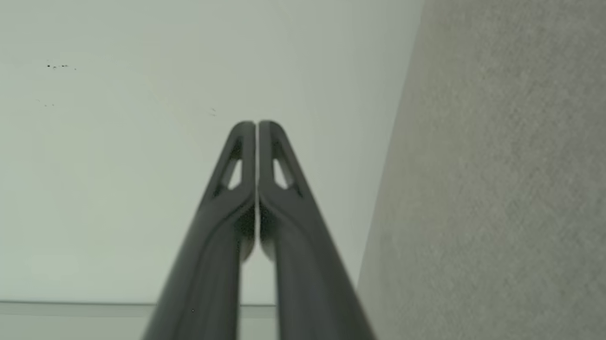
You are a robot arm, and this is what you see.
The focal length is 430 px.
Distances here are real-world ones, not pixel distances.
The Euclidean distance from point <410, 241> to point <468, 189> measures 14 cm.
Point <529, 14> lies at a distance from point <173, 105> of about 59 cm.
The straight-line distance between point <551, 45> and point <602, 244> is 9 cm.
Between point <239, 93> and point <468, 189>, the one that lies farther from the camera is point <239, 93>.
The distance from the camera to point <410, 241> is 42 cm.
